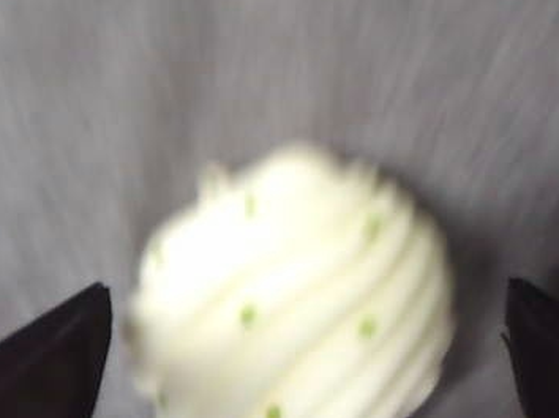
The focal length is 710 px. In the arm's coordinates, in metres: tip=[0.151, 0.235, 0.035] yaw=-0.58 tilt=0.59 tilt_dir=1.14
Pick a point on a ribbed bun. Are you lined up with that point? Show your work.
Ribbed bun: at (292, 311)
Spot straight below the gripper: (313, 305)
Offset right in the picture ~ -0.002 m
Offset up in the picture ~ 0.000 m
Picture right, in the arm's axes = (cos(yaw), sin(yaw)) = (cos(-0.58), sin(-0.58)) = (0.836, -0.548)
Picture up, in the arm's axes = (-sin(yaw), cos(yaw)) = (0.548, 0.836)
Move = offset right * picture right + offset up * picture up = -0.002 * (0.836, -0.548) + 0.000 * (0.548, 0.836) = (-0.002, 0.001) m
Target = tip + move = (0.151, 0.235) + (-0.002, 0.001) = (0.149, 0.236) m
Distance to move = sqrt((-0.002)**2 + 0.001**2) = 0.002 m
Lined up (within 0.02 m)? 0.002 < 0.02, so yes
